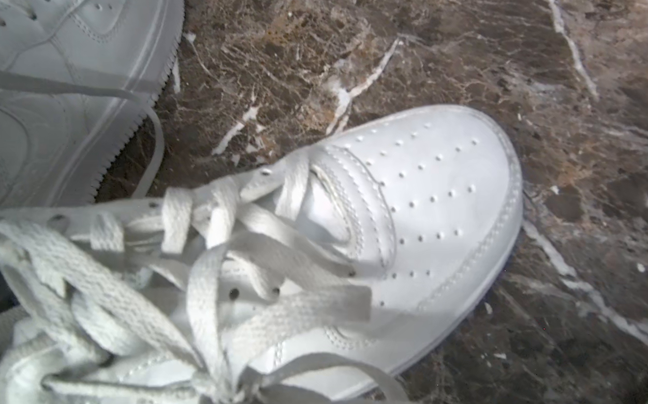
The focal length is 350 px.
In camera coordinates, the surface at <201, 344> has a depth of 3 in.
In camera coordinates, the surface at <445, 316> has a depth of 5 in.
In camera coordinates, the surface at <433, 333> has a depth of 6 in.
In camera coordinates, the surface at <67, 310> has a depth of 3 in.
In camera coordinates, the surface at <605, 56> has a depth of 8 in.
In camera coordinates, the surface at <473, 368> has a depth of 6 in.
